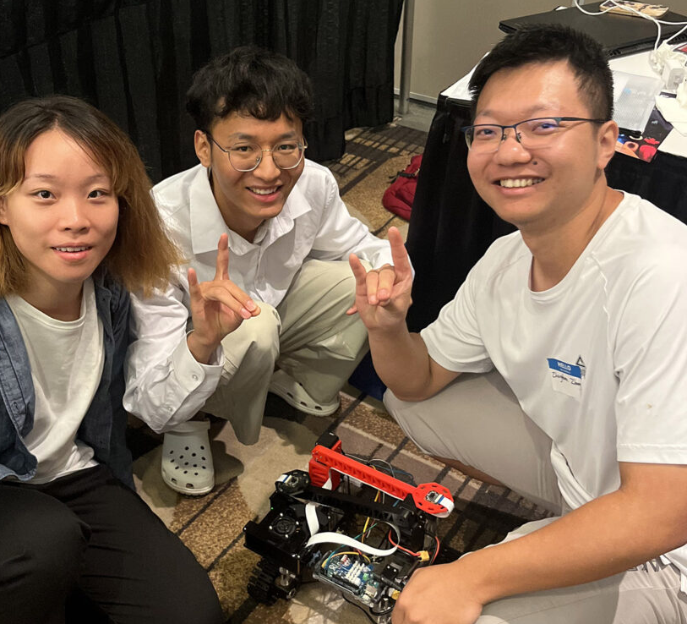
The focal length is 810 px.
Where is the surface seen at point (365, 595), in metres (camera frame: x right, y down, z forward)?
(0.04, 0.47, 1.35)

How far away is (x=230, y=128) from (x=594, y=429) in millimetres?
822

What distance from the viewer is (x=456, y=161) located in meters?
1.74

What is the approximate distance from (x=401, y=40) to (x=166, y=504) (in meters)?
2.22

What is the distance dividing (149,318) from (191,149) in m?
1.07

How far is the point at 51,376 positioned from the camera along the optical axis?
1.29m

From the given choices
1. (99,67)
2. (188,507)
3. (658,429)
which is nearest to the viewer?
(658,429)

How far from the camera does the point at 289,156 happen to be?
1520 millimetres

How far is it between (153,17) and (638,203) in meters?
1.46

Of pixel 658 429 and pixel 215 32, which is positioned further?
pixel 215 32

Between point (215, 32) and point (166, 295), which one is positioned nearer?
point (166, 295)

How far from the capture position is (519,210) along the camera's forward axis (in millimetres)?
1122

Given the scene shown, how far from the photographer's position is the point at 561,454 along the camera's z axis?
4.28ft

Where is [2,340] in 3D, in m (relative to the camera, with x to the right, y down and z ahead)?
(-0.51, 0.04, 1.19)

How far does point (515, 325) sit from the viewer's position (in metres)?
1.30

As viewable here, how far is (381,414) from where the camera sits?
1915mm

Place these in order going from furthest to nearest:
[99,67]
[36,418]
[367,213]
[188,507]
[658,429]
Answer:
[367,213], [99,67], [188,507], [36,418], [658,429]

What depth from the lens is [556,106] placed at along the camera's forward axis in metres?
1.10

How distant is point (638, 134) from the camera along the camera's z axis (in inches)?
63.1

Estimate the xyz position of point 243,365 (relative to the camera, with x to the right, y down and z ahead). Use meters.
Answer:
(-0.20, 0.11, 1.62)

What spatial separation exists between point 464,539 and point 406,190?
52.3 inches

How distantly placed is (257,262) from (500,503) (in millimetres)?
717

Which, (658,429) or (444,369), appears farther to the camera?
(444,369)
